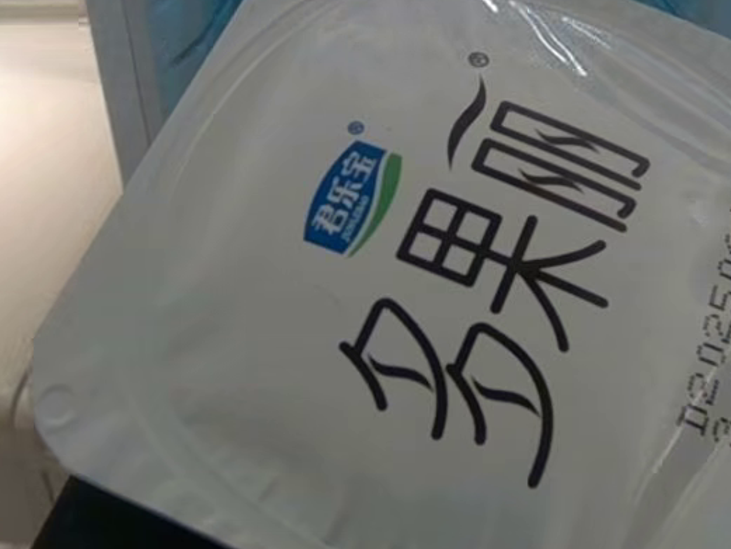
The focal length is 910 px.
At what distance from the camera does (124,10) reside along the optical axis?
18.44 inches

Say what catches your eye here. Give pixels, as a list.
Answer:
- cup (453, 315)

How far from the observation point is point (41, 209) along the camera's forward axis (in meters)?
0.725

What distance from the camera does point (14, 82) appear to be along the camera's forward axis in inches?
37.42

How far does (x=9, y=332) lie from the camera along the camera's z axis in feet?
1.944

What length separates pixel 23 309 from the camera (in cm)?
61.0
